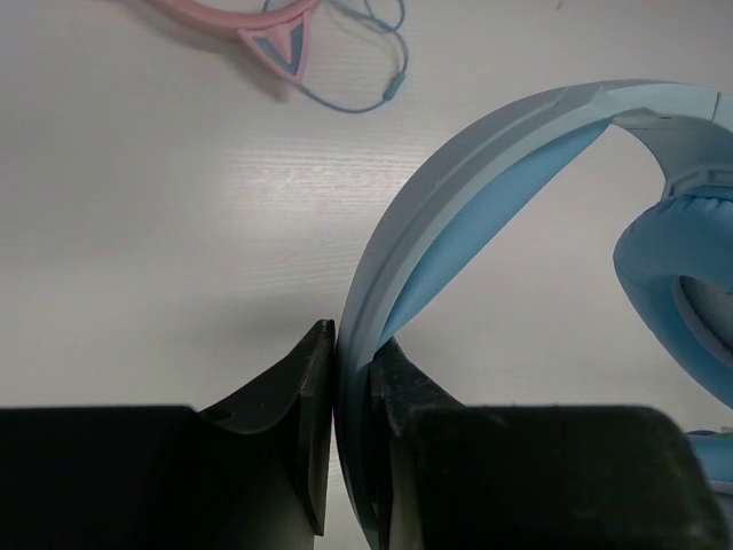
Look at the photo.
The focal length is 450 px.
What distance separates the surface at (84, 159) from the camera in inches?
11 inches
Please tell me the depth of the surface at (75, 97) as seen from the camera. I need it in inches.
11 inches
Between the surface at (649, 265) and the surface at (94, 293), which is at greater depth?
the surface at (94, 293)
Which object has the greater depth, the surface at (597, 49) or the surface at (163, 194)?
the surface at (597, 49)
